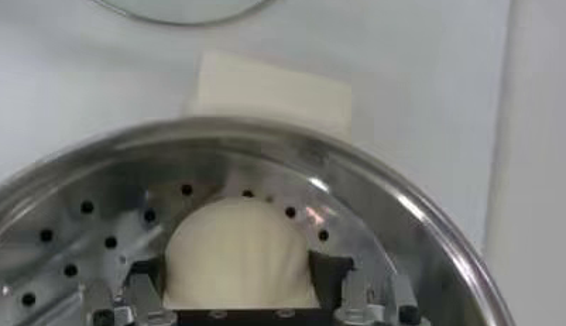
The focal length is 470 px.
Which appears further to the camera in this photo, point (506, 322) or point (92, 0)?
point (92, 0)

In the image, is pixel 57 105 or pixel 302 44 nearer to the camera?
pixel 57 105

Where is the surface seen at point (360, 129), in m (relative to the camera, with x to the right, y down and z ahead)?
(0.073, -0.033, 0.462)

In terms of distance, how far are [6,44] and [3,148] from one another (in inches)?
3.48

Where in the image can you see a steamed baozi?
(239,254)

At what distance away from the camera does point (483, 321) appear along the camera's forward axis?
0.27 metres

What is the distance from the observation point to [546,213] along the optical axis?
0.51 meters

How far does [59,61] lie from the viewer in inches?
14.71

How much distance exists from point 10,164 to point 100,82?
10.1 cm

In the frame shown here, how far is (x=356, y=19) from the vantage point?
0.47m

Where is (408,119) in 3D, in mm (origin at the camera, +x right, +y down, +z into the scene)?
(122, -43, 480)

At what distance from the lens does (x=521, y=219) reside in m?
0.50

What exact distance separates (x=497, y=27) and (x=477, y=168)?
0.15m

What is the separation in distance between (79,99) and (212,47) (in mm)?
127

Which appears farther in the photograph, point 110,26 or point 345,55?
point 345,55

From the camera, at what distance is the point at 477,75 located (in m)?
0.51

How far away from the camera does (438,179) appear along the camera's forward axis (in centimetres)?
48.7

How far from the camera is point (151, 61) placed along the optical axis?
399 millimetres
